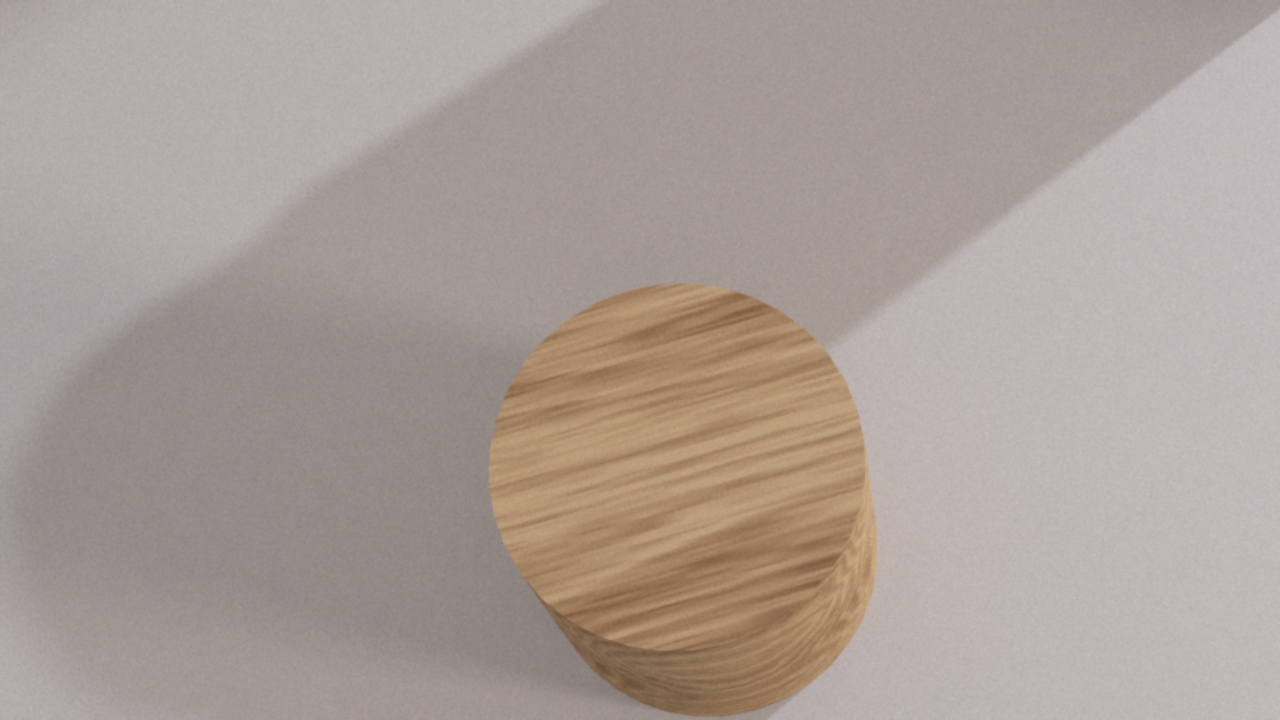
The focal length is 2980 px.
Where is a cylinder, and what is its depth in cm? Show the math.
Pixel: (689, 497)
Endpoints: (502, 538), (867, 465)
Size in pixels = √((867 - 502)² + (538 - 465)²) = 372 px
Actual size ≈ 5.0 cm
Depth = focal length · actual size / size in pixels = 2980 · 5.0 / 372 = 40.1 cm
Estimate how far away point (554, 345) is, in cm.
40.5
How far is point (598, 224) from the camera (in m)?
0.468
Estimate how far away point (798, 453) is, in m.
0.397
